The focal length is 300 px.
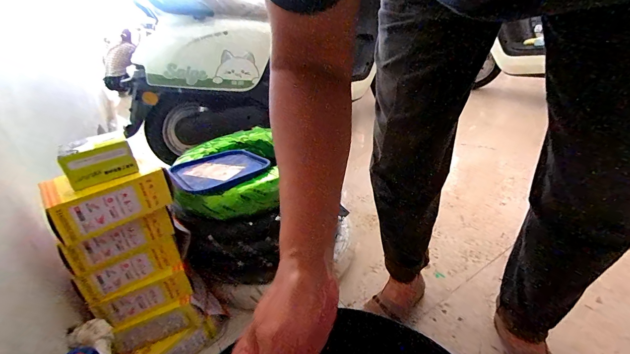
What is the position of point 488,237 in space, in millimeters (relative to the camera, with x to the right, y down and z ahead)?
(532, 185, 930)

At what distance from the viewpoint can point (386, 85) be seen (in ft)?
1.621

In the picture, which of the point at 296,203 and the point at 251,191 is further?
the point at 251,191

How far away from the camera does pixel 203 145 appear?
0.879 m

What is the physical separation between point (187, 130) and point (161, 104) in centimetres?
15.3

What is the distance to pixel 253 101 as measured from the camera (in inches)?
55.28

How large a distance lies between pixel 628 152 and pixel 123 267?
0.819m

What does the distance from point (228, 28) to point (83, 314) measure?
1091 millimetres

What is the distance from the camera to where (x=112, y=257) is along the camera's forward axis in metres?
0.572

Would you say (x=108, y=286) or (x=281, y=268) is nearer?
(x=281, y=268)

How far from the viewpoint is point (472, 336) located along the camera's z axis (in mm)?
657

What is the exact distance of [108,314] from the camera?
1.898 feet

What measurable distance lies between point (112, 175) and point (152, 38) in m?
0.938

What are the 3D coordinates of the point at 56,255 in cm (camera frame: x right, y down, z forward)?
(-46.1, 13.9, 54.0)

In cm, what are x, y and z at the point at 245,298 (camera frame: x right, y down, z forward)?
(-16.8, 29.6, 73.7)

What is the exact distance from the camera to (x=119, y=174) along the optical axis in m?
0.548

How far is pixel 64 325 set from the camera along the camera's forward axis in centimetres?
51.4

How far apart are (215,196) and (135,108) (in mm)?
878

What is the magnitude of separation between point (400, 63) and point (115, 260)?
0.620 meters

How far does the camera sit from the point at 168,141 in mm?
1379

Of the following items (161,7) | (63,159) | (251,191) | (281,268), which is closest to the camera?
(281,268)

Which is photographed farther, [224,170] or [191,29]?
[191,29]

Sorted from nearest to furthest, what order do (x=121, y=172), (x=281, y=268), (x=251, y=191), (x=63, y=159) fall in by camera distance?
(x=281, y=268)
(x=63, y=159)
(x=121, y=172)
(x=251, y=191)
